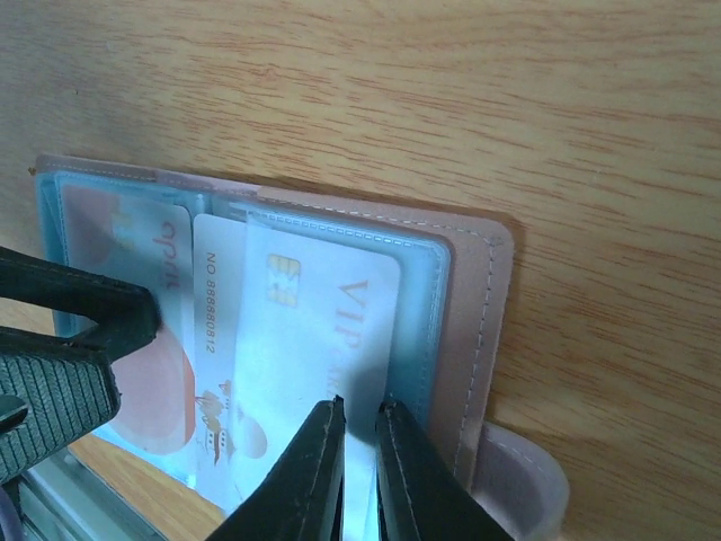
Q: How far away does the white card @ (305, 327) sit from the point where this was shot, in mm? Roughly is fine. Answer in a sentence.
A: It's 99 mm away.
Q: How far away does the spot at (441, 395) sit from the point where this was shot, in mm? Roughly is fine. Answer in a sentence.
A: It's 89 mm away.
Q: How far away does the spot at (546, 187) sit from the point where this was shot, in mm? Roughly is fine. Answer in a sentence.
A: It's 75 mm away.
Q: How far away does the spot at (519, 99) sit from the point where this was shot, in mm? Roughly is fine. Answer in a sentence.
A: It's 74 mm away.
